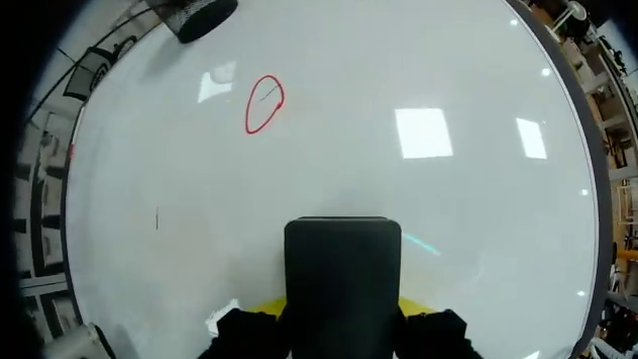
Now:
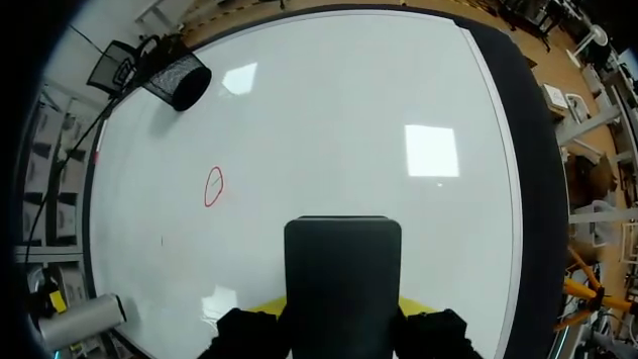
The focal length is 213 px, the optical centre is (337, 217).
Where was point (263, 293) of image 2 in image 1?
hidden
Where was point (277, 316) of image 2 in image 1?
on the gripper
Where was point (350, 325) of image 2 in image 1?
moved
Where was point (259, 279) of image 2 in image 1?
hidden
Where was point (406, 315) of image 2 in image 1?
on the gripper
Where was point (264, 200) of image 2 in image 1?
[371, 109]
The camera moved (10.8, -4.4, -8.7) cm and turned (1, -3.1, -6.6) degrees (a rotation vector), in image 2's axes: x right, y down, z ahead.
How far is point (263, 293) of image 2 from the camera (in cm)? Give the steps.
In image 1: hidden, so can't triangulate
Depth: about 20.0 cm
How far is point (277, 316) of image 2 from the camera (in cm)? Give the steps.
In image 1: it moves with the camera, so can't triangulate
Depth: about 8.4 cm
